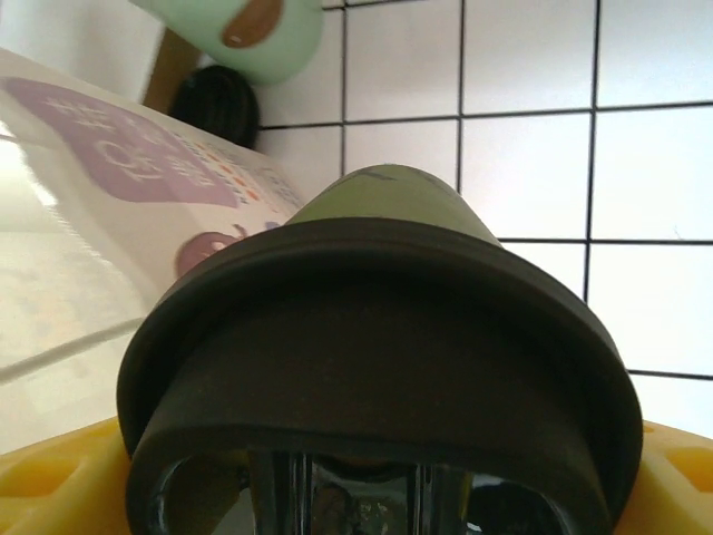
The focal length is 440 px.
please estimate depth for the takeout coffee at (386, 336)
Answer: 5.4 centimeters.
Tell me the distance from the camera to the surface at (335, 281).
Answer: 6.1 centimeters.
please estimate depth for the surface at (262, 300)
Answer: 6.3 centimeters.
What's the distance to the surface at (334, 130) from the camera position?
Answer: 38.7 centimeters.
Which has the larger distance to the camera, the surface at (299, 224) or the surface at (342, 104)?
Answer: The surface at (342, 104).
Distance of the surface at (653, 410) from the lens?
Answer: 33.6 centimeters.
